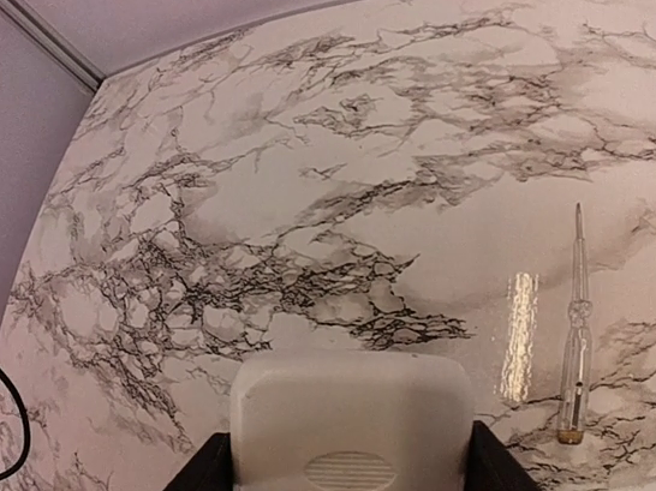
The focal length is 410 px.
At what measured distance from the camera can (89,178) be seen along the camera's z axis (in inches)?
17.48

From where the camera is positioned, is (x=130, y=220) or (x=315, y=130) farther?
(x=130, y=220)

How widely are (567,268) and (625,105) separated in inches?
5.14

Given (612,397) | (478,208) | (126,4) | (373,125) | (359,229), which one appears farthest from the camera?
(126,4)

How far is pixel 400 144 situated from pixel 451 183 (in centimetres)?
4.9

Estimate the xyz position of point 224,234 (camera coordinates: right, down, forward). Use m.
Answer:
(-0.080, -0.008, 0.312)

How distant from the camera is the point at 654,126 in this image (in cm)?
20.7

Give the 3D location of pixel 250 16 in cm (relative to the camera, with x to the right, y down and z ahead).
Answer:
(-9.7, -28.2, 45.2)

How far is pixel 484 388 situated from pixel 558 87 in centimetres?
21.0

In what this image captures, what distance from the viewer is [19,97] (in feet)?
1.614

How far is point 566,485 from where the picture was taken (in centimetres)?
16.0

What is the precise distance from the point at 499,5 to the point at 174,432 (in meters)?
0.431

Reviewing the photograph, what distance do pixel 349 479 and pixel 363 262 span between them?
183 mm

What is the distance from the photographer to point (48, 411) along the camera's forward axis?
0.324 m

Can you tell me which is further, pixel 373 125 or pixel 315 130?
pixel 315 130

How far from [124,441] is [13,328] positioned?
267 millimetres

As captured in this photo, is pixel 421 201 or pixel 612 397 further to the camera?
pixel 421 201

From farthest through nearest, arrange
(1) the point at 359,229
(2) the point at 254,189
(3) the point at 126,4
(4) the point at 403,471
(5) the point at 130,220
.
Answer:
1. (3) the point at 126,4
2. (5) the point at 130,220
3. (2) the point at 254,189
4. (1) the point at 359,229
5. (4) the point at 403,471

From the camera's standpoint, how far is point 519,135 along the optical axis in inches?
9.70

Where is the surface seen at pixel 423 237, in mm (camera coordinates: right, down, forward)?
(58, -5, 247)

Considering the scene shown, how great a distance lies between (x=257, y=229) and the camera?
11.84 inches

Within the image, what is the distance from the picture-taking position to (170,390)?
10.86 inches

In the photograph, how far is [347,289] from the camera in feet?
0.829
